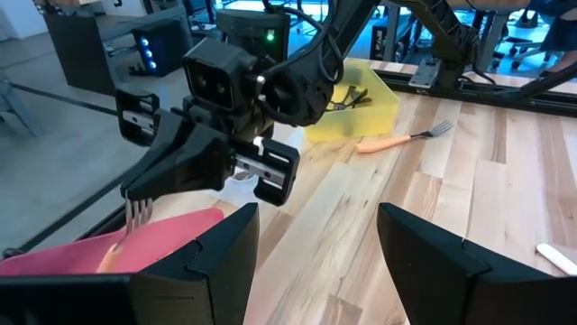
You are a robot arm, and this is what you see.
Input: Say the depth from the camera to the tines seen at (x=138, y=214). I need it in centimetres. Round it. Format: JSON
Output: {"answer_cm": 22}
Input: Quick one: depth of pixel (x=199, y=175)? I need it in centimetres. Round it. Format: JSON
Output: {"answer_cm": 24}
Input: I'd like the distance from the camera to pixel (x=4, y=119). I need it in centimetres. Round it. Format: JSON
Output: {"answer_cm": 256}
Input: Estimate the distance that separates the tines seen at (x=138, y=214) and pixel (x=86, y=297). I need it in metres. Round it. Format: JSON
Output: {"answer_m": 0.20}
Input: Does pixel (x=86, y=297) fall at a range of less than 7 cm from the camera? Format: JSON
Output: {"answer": true}
